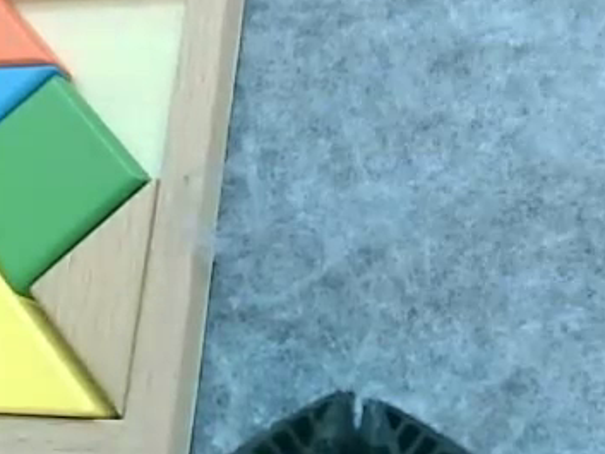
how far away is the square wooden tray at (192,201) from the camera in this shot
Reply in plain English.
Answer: Approximately 16.1cm.
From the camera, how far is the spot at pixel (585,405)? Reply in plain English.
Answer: Somewhere near 13.3cm.
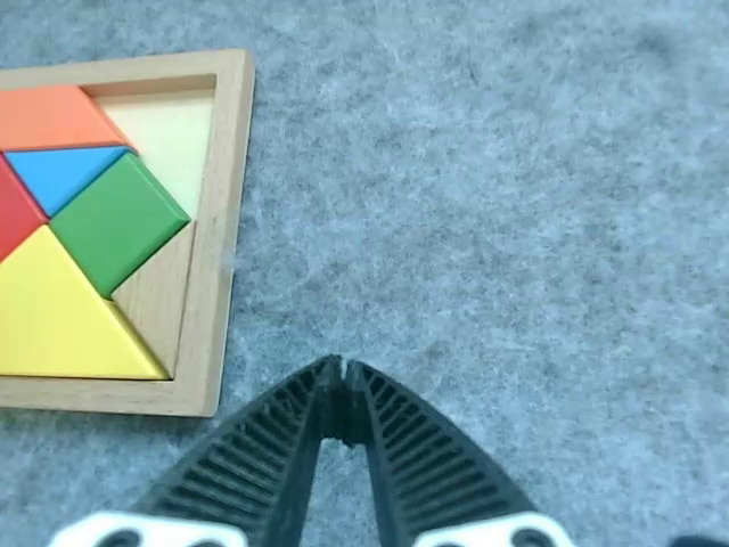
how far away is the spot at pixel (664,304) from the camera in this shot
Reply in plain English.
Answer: Approximately 13.8cm.
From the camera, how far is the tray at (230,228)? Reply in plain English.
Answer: Somewhere near 15.9cm.
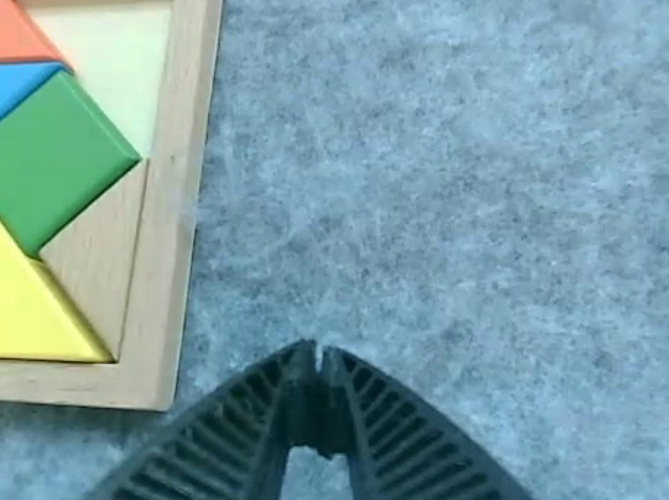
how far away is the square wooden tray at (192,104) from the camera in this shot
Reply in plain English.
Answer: Approximately 16.1cm.
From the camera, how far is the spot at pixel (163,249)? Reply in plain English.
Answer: Somewhere near 15.4cm.
